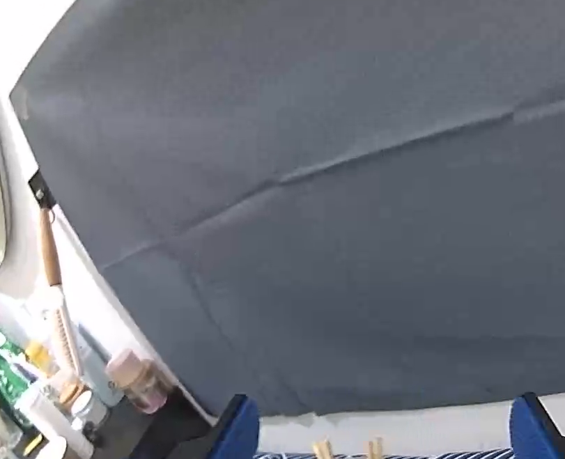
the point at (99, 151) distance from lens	485 mm
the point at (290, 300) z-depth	456 mm
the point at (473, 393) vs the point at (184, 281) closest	the point at (473, 393)
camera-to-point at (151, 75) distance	402 mm
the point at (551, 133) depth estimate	261 mm
